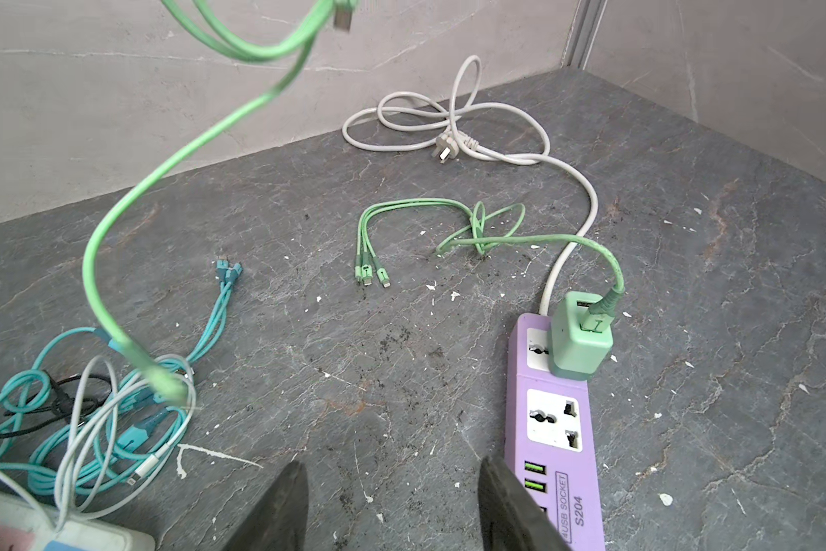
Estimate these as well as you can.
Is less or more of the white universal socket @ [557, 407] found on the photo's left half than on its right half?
Less.
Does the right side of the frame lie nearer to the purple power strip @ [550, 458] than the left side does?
Yes.
